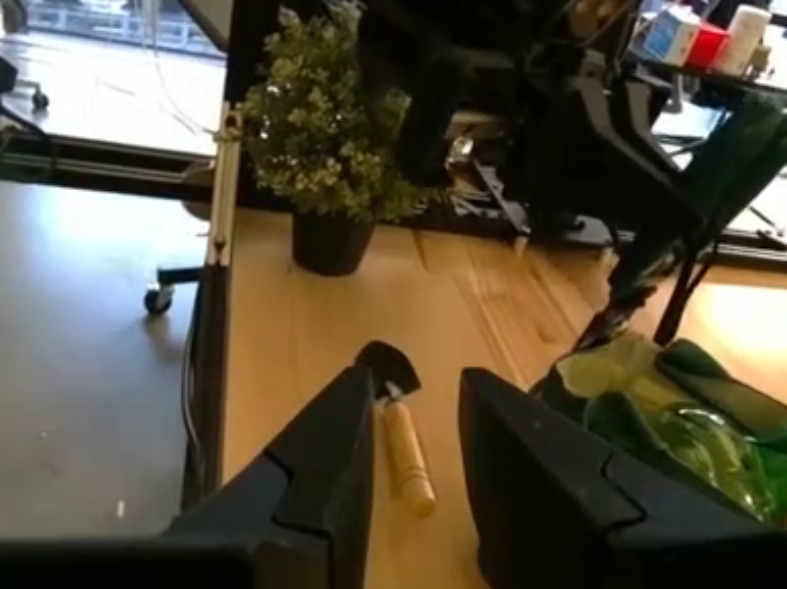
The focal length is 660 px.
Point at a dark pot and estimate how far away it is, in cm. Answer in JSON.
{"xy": [331, 237], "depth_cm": 56.6}
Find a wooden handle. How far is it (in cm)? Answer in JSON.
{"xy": [412, 479], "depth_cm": 39.4}
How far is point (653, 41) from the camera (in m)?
2.32
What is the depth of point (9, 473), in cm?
125.4
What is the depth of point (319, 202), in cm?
48.3
